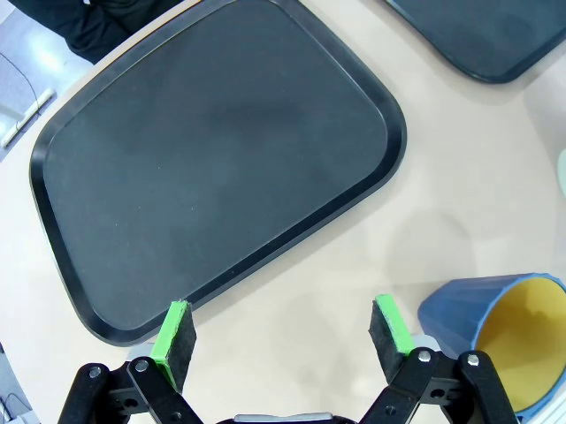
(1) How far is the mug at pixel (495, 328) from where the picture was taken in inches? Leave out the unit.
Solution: 7.6
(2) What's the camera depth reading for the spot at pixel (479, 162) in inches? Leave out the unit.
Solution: 9.6
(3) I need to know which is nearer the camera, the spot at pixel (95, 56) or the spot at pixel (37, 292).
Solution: spot at pixel (37, 292)
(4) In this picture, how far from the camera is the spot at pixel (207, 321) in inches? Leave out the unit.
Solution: 10.0
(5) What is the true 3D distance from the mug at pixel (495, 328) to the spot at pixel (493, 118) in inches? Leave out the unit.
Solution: 7.5
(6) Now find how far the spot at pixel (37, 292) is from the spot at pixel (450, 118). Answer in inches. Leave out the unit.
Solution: 18.1
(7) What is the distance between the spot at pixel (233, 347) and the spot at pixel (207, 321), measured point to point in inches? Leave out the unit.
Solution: 1.2
